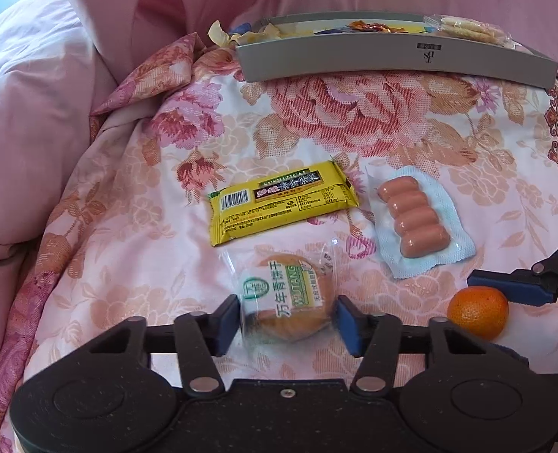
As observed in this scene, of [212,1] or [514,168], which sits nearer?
[514,168]

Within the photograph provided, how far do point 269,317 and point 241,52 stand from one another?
0.205m

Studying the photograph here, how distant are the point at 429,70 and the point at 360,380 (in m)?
0.265

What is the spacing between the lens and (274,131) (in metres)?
0.247

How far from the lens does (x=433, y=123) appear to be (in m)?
0.224

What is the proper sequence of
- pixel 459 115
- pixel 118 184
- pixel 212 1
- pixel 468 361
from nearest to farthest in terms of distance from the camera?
1. pixel 468 361
2. pixel 459 115
3. pixel 118 184
4. pixel 212 1

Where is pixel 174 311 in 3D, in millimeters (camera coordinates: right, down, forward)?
(-65, 52, 162)

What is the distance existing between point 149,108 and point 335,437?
1.106 ft

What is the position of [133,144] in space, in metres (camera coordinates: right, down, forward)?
(-0.158, -0.089, 0.271)

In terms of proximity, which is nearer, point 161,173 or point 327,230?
point 327,230

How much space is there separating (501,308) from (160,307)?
0.203 m

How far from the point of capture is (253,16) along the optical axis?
0.360m

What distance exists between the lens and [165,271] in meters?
0.190

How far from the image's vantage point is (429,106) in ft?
0.719

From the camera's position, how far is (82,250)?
0.215m

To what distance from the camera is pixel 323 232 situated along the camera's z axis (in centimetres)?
19.0

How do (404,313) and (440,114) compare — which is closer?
(404,313)

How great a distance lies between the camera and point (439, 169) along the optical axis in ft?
0.680

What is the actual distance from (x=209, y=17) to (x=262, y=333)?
16.95 inches

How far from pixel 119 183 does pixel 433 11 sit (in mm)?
530

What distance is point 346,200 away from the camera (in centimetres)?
19.3

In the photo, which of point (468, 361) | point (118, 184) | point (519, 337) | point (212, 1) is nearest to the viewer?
point (468, 361)

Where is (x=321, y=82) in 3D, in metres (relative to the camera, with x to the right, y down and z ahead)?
(0.038, -0.132, 0.233)
